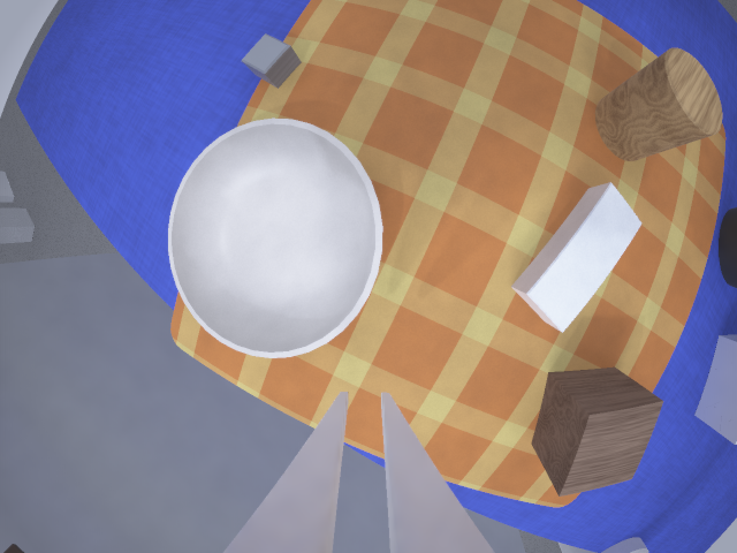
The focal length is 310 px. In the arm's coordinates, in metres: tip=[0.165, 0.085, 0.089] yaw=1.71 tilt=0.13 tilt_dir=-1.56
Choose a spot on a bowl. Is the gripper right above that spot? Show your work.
Bowl: at (275, 237)
Where the gripper would land: (378, 352)
Error right in the image ≈ -0.057 m
Error up in the image ≈ 0.061 m
Image right, in the arm's axes = (cos(yaw), sin(yaw)) = (cos(1.71), sin(1.71)) = (-0.139, 0.990)
Image up, in the arm's axes = (-sin(yaw), cos(yaw)) = (-0.990, -0.139)
Move = error right × image right + error up × image up = -0.057 × (-0.139, 0.990) + 0.061 × (-0.990, -0.139) = (-0.052, -0.065) m
New position = tip + move = (0.165, 0.085) + (-0.052, -0.065) = (0.113, 0.020) m
Distance to move = √((-0.052)² + (-0.065)²) = 0.083 m
Lined up (within 0.02 m)? 0.083 ≥ 0.02, so no
